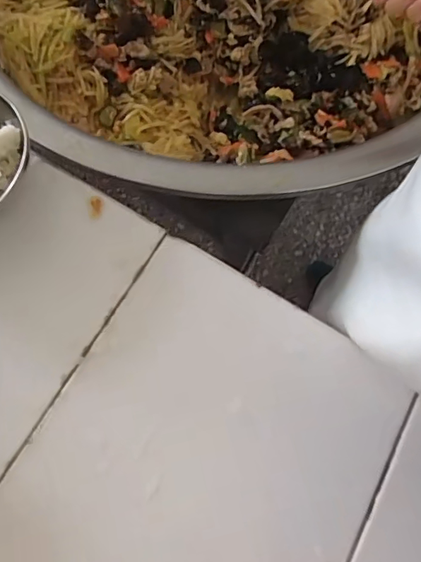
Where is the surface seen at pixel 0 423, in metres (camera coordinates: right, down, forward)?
(-0.171, 0.110, 0.439)

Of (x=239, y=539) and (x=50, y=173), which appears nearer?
(x=239, y=539)

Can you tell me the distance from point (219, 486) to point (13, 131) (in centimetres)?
34.5

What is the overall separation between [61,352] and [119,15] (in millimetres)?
406

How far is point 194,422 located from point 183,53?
17.33 inches

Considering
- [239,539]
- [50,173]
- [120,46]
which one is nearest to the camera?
[239,539]

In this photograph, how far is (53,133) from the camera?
48.8 centimetres

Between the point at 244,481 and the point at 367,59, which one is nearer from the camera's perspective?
the point at 244,481

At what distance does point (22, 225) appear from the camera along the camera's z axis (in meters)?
0.48

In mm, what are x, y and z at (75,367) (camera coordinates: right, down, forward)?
(-115, 68, 449)

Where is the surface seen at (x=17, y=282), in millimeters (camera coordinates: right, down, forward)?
(-178, -2, 471)

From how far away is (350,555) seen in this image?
1.419ft

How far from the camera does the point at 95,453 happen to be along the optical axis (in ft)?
1.45

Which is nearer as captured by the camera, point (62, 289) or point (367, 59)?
point (62, 289)

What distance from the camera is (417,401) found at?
0.45 metres

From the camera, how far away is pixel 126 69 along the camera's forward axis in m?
0.60

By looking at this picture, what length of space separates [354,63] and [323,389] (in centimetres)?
42.7

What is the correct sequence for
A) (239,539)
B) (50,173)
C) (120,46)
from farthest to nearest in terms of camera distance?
(120,46) → (50,173) → (239,539)

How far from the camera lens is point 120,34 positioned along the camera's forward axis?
1.921 feet

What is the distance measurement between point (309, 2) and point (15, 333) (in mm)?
553

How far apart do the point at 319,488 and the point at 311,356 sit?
0.10 m

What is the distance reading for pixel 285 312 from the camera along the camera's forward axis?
0.47 m

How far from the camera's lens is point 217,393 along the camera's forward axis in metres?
0.46
